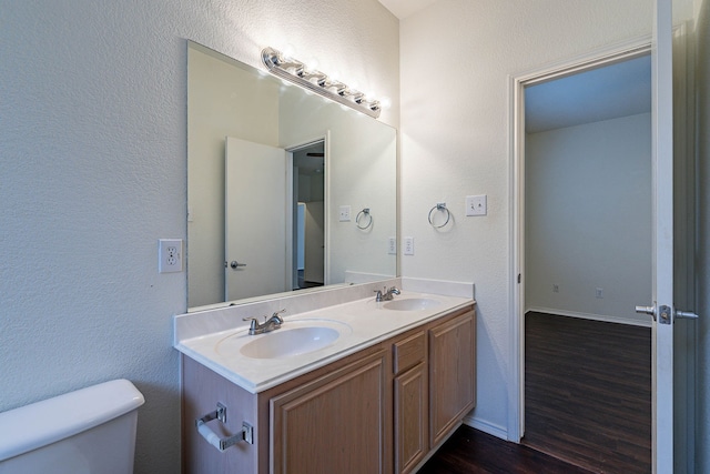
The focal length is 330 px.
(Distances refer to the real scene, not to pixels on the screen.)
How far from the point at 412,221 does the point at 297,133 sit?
960 millimetres

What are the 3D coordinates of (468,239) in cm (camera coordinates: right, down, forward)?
(69, 1, 197)

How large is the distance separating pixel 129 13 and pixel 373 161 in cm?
143

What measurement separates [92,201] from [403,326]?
121 centimetres

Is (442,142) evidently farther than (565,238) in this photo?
No

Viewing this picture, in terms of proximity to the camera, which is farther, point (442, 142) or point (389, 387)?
point (442, 142)

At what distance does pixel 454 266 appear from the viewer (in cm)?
203

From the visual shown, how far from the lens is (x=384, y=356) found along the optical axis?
4.25 feet

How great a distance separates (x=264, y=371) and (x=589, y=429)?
2.04 metres

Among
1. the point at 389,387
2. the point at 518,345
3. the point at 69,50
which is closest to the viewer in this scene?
the point at 69,50

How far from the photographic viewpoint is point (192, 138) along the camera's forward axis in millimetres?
1269

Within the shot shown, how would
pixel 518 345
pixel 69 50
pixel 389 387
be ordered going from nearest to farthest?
1. pixel 69 50
2. pixel 389 387
3. pixel 518 345

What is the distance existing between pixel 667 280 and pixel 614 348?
2940 mm

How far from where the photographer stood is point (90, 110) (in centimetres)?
102

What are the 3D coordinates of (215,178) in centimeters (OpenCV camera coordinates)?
(-59, -25, 137)

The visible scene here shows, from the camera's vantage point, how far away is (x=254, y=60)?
146 centimetres

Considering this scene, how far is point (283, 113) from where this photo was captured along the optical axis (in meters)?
1.62

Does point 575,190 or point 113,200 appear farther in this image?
point 575,190

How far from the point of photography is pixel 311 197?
183cm

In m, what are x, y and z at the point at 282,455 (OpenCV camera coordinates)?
(-0.21, 0.62, 0.93)

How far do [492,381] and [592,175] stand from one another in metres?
3.56

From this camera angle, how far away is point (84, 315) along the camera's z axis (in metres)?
1.02

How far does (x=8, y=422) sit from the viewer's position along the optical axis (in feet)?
2.67
